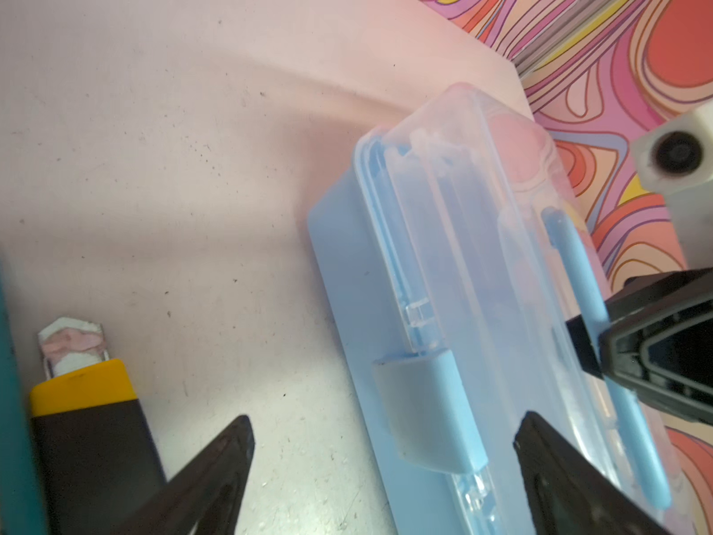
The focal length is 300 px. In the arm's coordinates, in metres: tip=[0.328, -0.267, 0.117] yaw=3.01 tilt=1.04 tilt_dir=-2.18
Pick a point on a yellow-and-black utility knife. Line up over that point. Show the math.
Yellow-and-black utility knife: at (87, 431)
Where the gripper would land: (266, 420)
Error right in the picture ≈ -0.075 m
Error up in the picture ≈ -0.001 m
Picture right, in the arm's axes = (cos(yaw), sin(yaw)) = (cos(3.01), sin(3.01)) = (-0.991, 0.131)
Picture up, in the arm's axes = (-sin(yaw), cos(yaw)) = (-0.131, -0.991)
Move = error right × picture right + error up × picture up = -0.075 × (-0.991, 0.131) + (-0.001) × (-0.131, -0.991) = (0.074, -0.009) m
Goal = tip + move = (0.328, -0.267) + (0.074, -0.009) = (0.402, -0.276) m
Distance to move = √(0.074² + (-0.009)²) = 0.075 m
Lined up already (within 0.02 m)? 0.075 ≥ 0.02, so no
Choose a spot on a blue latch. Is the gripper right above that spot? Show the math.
Blue latch: at (425, 412)
Where the gripper would land: (266, 420)
Error right in the picture ≈ 0.045 m
Error up in the picture ≈ 0.004 m
Picture right, in the arm's axes = (cos(yaw), sin(yaw)) = (cos(3.01), sin(3.01)) = (-0.991, 0.131)
Picture up, in the arm's axes = (-sin(yaw), cos(yaw)) = (-0.131, -0.991)
Move = error right × picture right + error up × picture up = 0.045 × (-0.991, 0.131) + 0.004 × (-0.131, -0.991) = (-0.045, 0.002) m
Goal = tip + move = (0.328, -0.267) + (-0.045, 0.002) = (0.283, -0.265) m
Distance to move = √((-0.045)² + 0.002²) = 0.045 m
Lined up (within 0.02 m)? 0.045 ≥ 0.02, so no
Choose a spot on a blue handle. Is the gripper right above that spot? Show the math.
Blue handle: at (578, 264)
Where the gripper would land: (266, 420)
Error right in the picture ≈ 0.068 m
Error up in the picture ≈ 0.057 m
Picture right, in the arm's axes = (cos(yaw), sin(yaw)) = (cos(3.01), sin(3.01)) = (-0.991, 0.131)
Picture up, in the arm's axes = (-sin(yaw), cos(yaw)) = (-0.131, -0.991)
Move = error right × picture right + error up × picture up = 0.068 × (-0.991, 0.131) + 0.057 × (-0.131, -0.991) = (-0.075, -0.048) m
Goal = tip + move = (0.328, -0.267) + (-0.075, -0.048) = (0.253, -0.315) m
Distance to move = √((-0.075)² + (-0.048)²) = 0.089 m
Lined up (within 0.02 m)? 0.089 ≥ 0.02, so no
